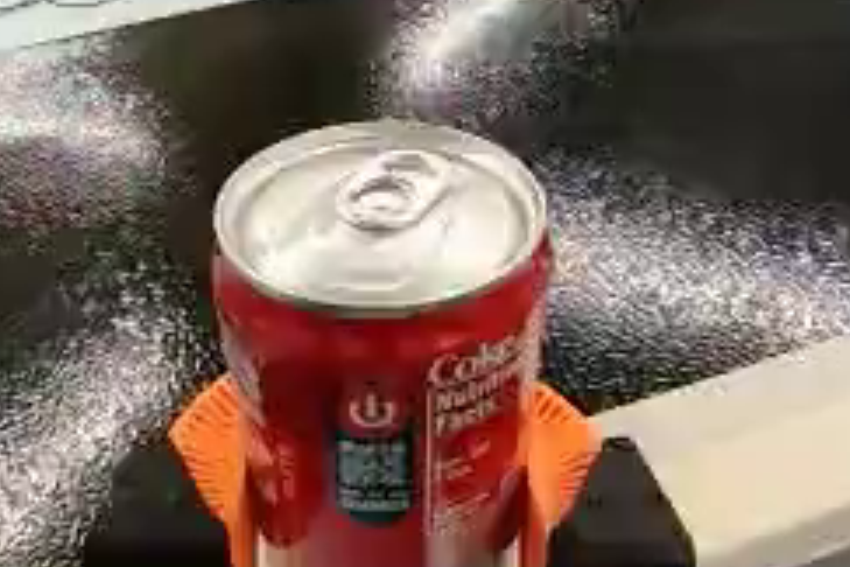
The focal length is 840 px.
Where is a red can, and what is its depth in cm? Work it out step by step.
Position in the image: (383, 246)
Edges: (243, 395), (526, 395)
Span in pixels = 526 - 243 = 283 px
Real span ~ 4.8 cm
Distance = focal length * real span / span in pixels = 840 * 4.8 / 283 = 14.2 cm
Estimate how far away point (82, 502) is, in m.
0.238
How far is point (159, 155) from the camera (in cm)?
37.0
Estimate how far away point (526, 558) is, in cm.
16.6
